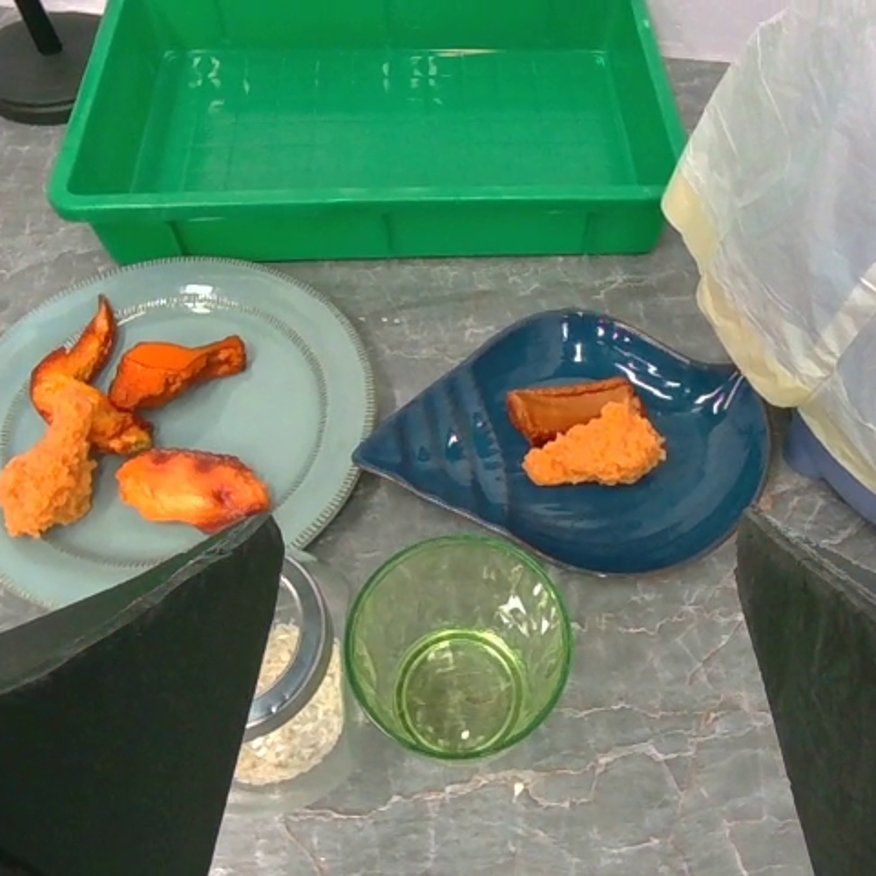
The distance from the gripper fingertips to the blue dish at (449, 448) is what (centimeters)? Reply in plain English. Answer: The Euclidean distance from the gripper fingertips to the blue dish at (449, 448) is 26.8cm.
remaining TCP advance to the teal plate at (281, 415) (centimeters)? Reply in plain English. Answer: For the fingertips to be even with the teal plate, the arm must advance 20.1cm.
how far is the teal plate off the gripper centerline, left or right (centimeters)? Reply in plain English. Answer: The horizontal offset in the image from the tool tip to the teal plate is 12.3cm left.
